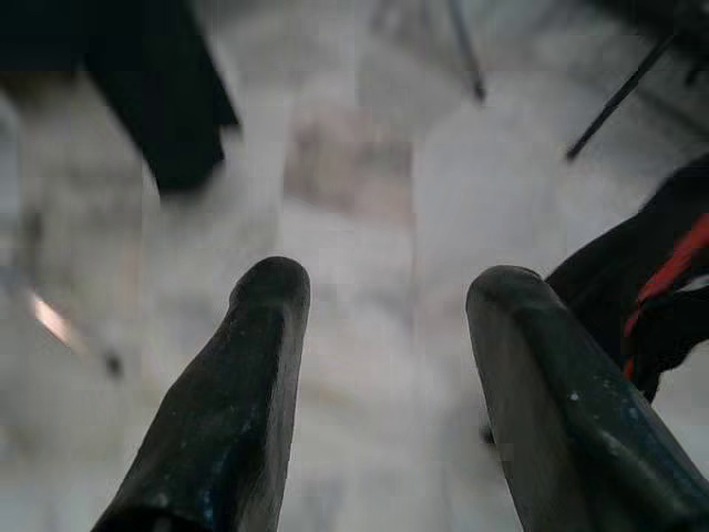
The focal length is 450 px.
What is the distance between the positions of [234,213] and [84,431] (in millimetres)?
508

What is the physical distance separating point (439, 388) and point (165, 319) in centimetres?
54.3

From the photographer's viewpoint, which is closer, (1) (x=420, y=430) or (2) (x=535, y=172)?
(1) (x=420, y=430)

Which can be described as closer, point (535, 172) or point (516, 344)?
point (516, 344)

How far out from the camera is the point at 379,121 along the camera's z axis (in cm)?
109.3

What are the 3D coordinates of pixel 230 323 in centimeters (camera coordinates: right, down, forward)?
(-2.0, 0.8, 7.2)

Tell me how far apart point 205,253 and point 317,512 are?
1.780 feet

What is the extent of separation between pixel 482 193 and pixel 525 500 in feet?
3.149

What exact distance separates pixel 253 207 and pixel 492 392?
94.5 cm

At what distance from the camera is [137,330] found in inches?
34.02

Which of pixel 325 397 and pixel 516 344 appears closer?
pixel 516 344

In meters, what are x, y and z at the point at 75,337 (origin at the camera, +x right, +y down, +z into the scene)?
(-0.506, 0.116, 0.792)

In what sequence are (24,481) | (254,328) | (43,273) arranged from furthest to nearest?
(43,273) > (24,481) > (254,328)

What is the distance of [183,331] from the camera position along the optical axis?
858 millimetres

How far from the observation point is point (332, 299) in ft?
2.904

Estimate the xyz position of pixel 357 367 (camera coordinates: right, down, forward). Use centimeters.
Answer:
(0.0, 17.8, 83.6)

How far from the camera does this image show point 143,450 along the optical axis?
0.056 metres

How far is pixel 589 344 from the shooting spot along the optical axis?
0.222 feet

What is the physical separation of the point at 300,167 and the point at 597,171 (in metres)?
0.669

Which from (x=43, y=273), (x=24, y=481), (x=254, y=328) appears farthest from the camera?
(x=43, y=273)

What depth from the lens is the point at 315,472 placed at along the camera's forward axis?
77.0 cm

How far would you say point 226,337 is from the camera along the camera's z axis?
68 mm

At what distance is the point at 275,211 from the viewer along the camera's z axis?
97.7cm
